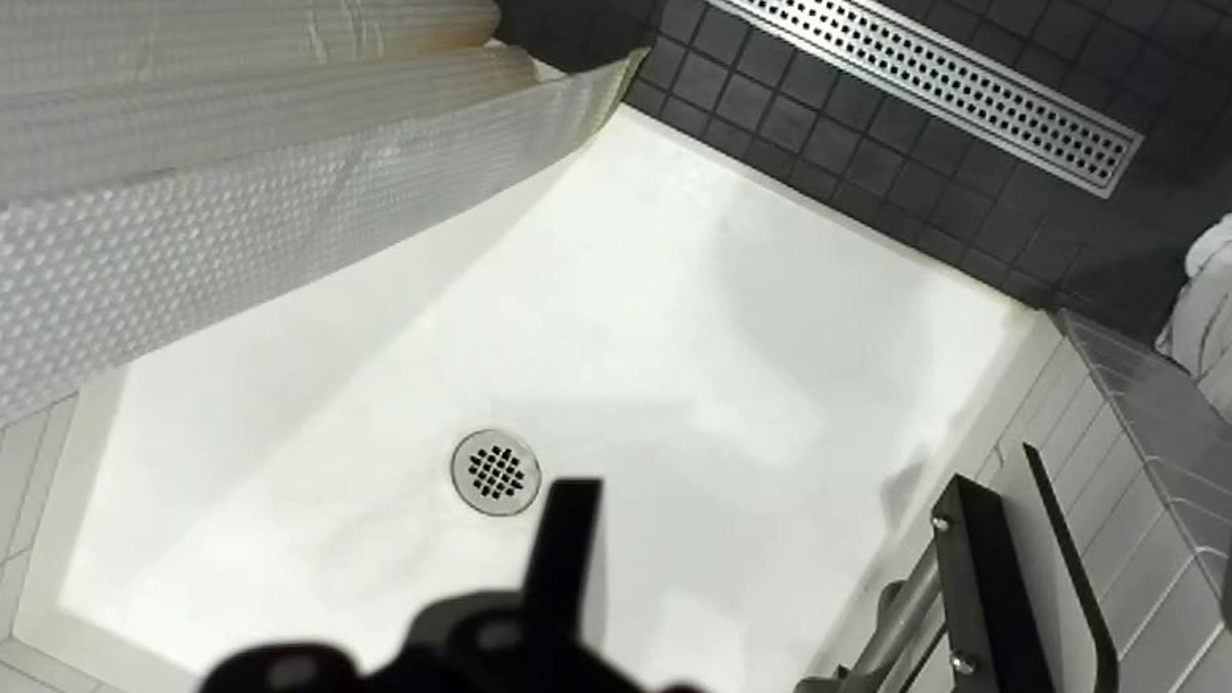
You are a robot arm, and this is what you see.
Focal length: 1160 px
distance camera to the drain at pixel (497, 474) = 148.6 centimetres
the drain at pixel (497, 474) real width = 12.1 centimetres
